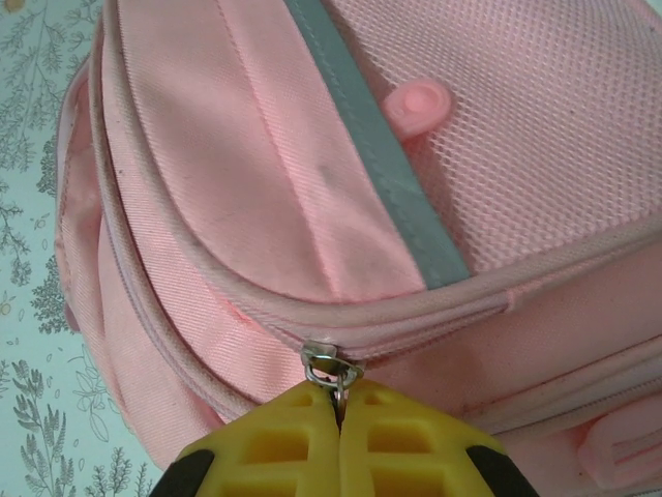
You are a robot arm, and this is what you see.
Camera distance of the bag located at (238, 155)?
3.8 inches

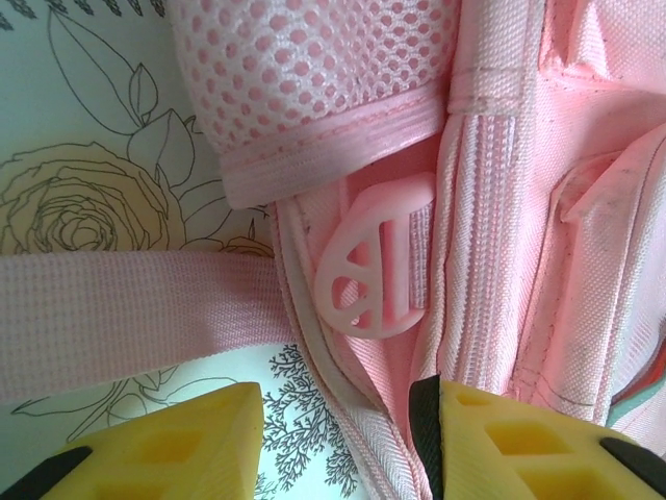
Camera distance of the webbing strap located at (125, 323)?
3.6 inches

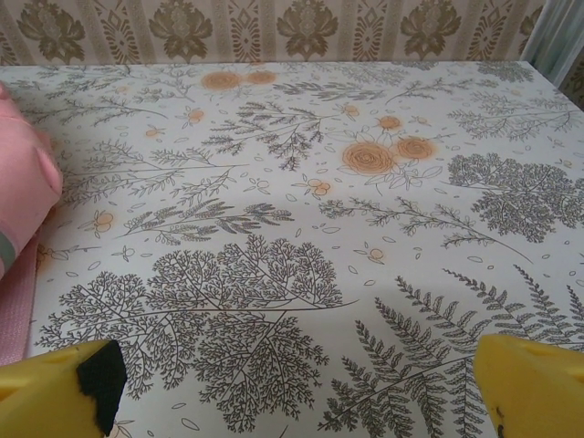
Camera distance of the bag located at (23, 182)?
7.4 inches

